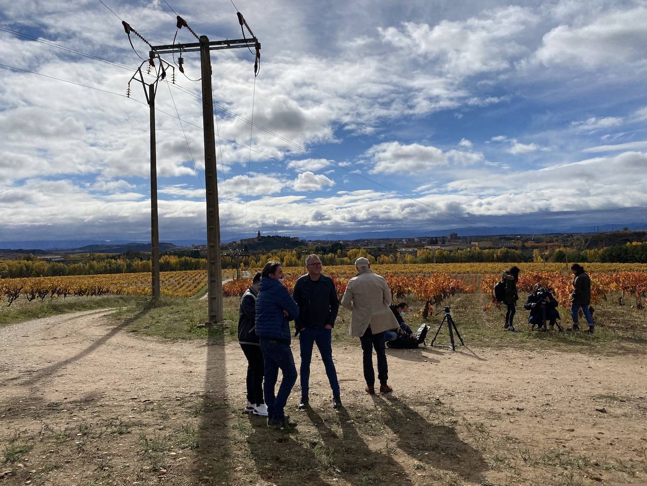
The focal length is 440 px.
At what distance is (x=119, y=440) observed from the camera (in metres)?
4.95

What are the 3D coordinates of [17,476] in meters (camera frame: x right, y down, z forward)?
(-2.83, 2.16, 4.09)

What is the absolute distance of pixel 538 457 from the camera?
4570 mm

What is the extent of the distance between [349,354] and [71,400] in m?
5.66

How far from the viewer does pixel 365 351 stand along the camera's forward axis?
663 cm

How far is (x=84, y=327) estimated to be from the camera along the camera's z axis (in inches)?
585

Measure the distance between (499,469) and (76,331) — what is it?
1375 cm

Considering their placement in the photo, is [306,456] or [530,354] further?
[530,354]

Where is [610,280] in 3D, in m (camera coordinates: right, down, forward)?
(13.52, 1.75, 20.86)

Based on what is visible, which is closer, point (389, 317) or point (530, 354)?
point (389, 317)

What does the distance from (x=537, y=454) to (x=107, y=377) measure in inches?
278

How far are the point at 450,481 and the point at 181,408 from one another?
12.3 feet

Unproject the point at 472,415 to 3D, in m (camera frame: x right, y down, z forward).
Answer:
(1.97, 2.28, 5.88)

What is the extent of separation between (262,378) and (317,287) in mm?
1434

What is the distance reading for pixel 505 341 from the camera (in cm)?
1112

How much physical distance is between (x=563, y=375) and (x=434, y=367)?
2.22 metres

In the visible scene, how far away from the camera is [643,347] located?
10125mm

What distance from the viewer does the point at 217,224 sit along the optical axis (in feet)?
46.9

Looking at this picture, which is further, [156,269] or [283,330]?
[156,269]

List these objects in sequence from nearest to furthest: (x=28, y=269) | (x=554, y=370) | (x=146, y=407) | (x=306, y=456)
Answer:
(x=306, y=456) → (x=146, y=407) → (x=554, y=370) → (x=28, y=269)

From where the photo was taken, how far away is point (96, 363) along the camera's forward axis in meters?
9.40

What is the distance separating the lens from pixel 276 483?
4141 mm

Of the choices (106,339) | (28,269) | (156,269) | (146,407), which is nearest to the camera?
(146,407)
